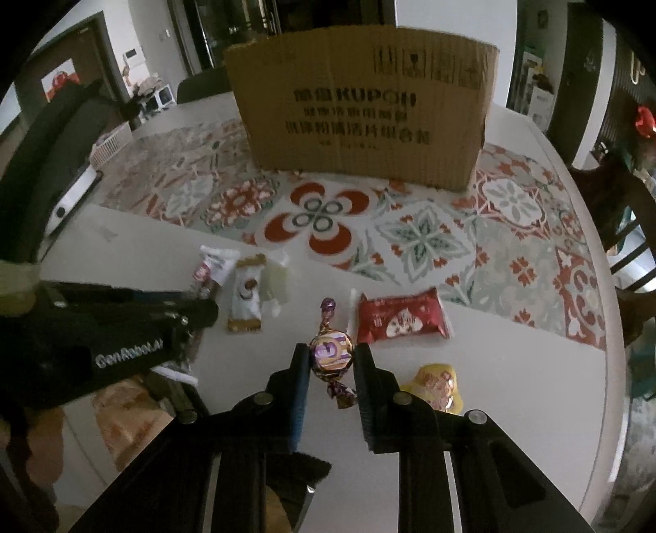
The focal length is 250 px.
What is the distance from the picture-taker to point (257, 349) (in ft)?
0.496

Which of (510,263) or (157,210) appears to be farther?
(157,210)

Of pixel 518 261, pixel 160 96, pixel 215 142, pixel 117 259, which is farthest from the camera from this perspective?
pixel 160 96

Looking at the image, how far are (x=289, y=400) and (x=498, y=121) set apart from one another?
0.531 m

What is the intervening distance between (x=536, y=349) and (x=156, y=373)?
262 millimetres

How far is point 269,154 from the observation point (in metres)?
0.237

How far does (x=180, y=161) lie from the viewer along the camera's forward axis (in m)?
0.331

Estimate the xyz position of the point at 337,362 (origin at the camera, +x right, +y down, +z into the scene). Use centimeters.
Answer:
(0.2, 3.3, 10.2)

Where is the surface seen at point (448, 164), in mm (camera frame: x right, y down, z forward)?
(102, -103, 187)

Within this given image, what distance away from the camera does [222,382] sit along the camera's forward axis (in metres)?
0.141

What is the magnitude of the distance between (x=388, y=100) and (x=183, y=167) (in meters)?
0.320

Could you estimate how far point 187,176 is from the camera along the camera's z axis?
0.292 metres

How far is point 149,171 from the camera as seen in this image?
1.124 feet

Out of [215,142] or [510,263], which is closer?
[510,263]

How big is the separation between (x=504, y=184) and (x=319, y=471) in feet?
1.015

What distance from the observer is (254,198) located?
0.771ft

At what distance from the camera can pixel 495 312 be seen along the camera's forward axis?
0.480ft
